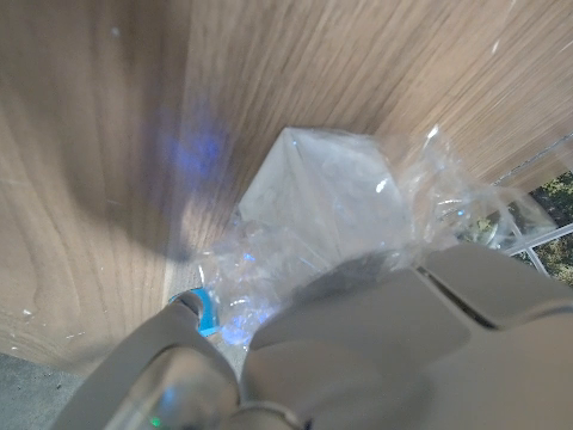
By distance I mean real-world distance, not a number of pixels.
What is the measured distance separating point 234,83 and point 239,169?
0.129 feet

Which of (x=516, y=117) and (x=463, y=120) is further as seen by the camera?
(x=516, y=117)

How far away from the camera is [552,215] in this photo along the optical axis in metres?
0.453

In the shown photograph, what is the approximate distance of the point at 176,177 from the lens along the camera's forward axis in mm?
107

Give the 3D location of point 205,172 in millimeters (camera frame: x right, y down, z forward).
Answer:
(-32, -16, 111)

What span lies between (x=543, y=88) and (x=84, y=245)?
0.847 ft

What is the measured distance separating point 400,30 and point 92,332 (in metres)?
0.300

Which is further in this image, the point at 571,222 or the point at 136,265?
the point at 571,222

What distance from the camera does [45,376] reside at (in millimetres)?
593

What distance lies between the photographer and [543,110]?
0.581 feet

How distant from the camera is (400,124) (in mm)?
131

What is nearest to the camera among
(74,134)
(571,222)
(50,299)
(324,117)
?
(74,134)

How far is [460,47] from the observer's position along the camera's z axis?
0.326 ft

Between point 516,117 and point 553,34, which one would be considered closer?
point 553,34

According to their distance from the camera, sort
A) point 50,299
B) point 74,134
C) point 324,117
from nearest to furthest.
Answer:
point 74,134
point 324,117
point 50,299

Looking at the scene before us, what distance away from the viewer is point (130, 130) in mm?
83

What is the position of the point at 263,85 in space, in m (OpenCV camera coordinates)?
(-0.007, -0.037, 0.084)

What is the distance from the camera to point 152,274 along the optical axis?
0.585 ft

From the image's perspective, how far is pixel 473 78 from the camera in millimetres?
119

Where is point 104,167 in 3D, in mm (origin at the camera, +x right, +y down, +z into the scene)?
(-59, -14, 91)

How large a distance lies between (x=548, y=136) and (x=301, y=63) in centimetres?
28.2

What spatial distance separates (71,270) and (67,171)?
0.075 meters
